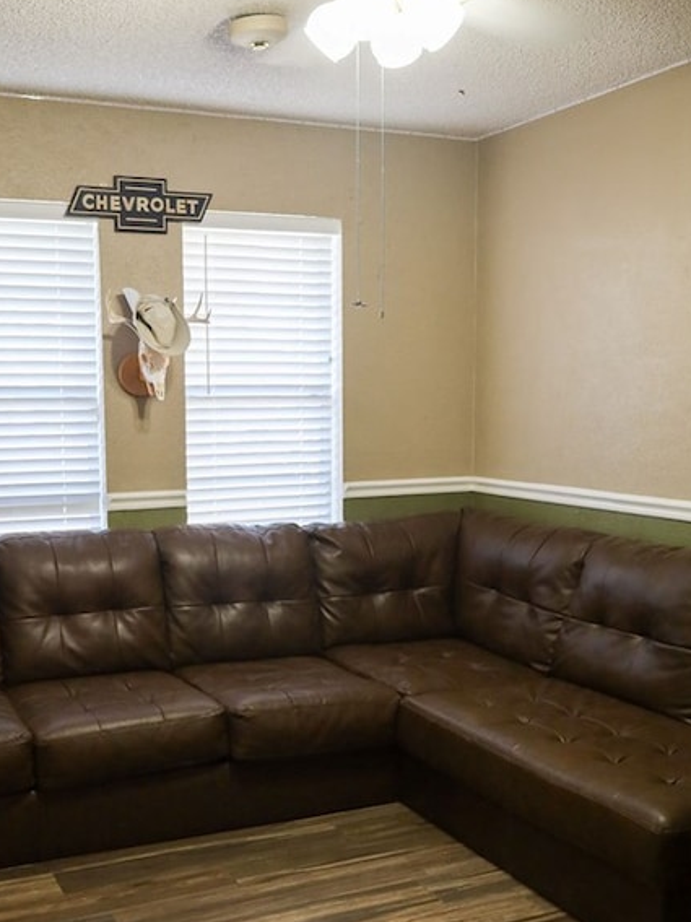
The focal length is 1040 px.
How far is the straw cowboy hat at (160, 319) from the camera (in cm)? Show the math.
Edges: (121, 299), (190, 334)
Actual size ~ 31.7 cm
Size in pixels = sqrt((190 - 121)**2 + (334 - 299)**2) = 77 px
Distance = focal length * actual size / size in pixels = 1040 * 31.7 / 77 = 428.2 cm
